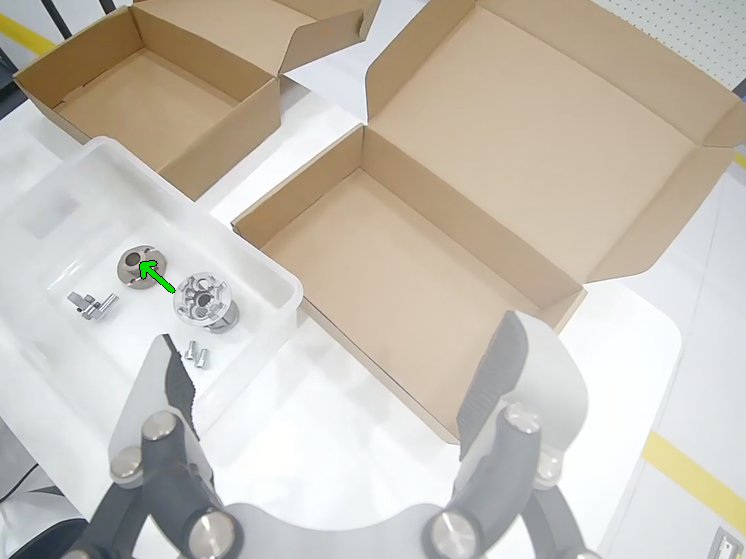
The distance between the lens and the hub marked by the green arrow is 0.372 m.
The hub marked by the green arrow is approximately 0.054 m in width.
